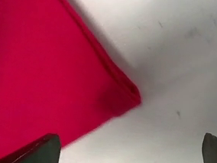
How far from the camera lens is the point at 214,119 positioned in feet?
0.64

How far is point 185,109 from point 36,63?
10.0 cm

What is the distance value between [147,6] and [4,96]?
0.11 meters

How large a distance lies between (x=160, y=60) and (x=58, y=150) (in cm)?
8.0

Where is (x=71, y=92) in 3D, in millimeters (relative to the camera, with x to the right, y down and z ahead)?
(-24, 8, 201)

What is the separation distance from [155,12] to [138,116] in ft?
0.23

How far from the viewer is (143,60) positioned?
184 mm

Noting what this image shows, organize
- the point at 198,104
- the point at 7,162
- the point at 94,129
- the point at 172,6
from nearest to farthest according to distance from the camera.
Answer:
the point at 7,162, the point at 172,6, the point at 198,104, the point at 94,129

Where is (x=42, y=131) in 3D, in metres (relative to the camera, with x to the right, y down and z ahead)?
(-0.048, 0.036, 0.222)

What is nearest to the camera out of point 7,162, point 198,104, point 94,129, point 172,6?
point 7,162

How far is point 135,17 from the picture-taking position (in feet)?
0.57

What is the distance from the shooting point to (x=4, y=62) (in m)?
0.20

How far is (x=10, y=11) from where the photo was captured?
0.18 m

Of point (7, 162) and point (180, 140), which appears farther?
point (180, 140)

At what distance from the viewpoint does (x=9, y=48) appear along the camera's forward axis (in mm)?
193

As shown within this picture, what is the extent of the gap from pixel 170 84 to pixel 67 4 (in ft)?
0.25

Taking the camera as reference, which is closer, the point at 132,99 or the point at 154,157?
the point at 132,99

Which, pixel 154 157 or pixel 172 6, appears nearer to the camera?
pixel 172 6

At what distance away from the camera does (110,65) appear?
0.615 feet

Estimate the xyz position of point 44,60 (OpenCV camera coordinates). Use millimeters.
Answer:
(-39, -13, 192)

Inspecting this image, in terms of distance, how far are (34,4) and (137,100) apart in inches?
3.30

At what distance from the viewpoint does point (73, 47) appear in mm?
185

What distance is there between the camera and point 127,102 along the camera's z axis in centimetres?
19.8
